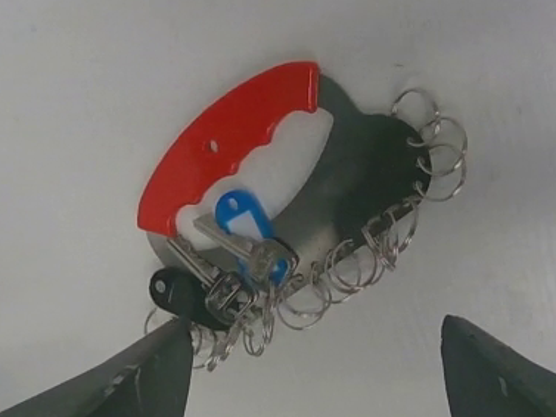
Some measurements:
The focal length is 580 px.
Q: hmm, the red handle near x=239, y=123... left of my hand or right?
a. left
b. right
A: a
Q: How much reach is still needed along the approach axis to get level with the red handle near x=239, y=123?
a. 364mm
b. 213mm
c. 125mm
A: c
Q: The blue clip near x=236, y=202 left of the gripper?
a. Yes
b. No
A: a
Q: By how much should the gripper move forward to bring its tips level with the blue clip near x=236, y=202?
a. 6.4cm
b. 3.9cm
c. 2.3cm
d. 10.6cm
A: d
